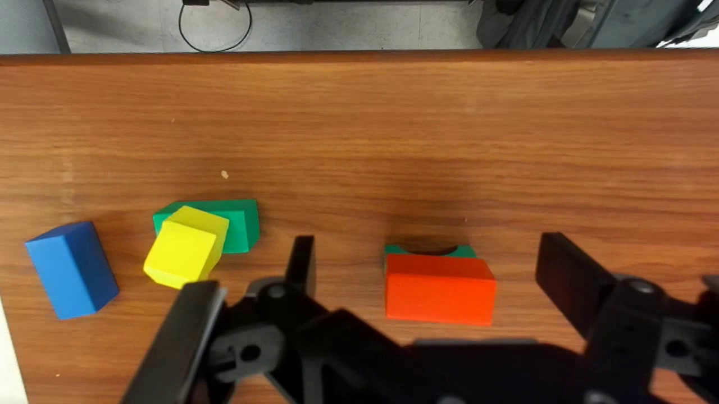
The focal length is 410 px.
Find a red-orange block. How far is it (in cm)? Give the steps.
Location: (441, 294)
Edge pixels: (385, 285), (495, 293)
Span in the image = √((495 − 385)² + (293 − 285)²) = 110 px
Real span ≈ 6.4 cm
Distance from the camera = focal length × real span ÷ span in the image = 410 × 6.4 ÷ 110 = 23.9 cm
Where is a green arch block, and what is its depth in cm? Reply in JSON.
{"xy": [463, 251], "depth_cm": 28.6}
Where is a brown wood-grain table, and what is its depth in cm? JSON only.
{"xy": [359, 123], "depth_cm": 27.3}
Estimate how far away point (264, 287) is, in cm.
11.6
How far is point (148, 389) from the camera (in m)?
0.08
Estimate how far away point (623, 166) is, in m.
0.27
